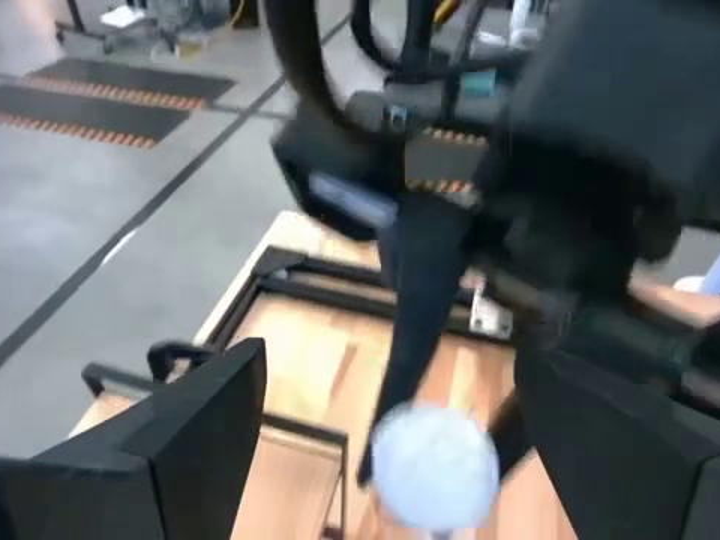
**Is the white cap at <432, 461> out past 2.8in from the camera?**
yes

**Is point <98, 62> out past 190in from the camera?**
no

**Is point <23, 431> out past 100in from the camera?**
no

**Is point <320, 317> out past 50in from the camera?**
no

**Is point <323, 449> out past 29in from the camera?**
no

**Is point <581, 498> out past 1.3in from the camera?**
yes

